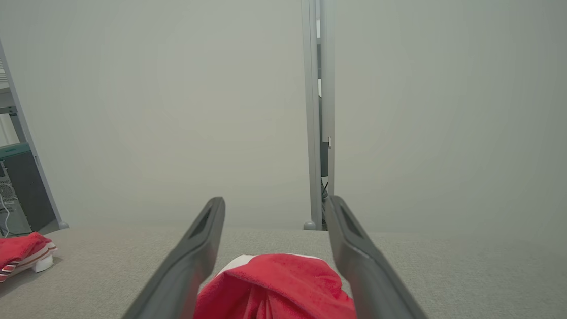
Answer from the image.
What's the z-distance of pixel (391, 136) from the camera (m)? 0.671 m
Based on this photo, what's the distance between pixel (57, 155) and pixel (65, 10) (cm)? 45.3 cm
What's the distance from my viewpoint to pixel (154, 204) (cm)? 80.4 cm
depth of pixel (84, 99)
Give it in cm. 74.7 cm
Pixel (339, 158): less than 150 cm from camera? Yes
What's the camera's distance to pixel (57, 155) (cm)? 80.7 cm
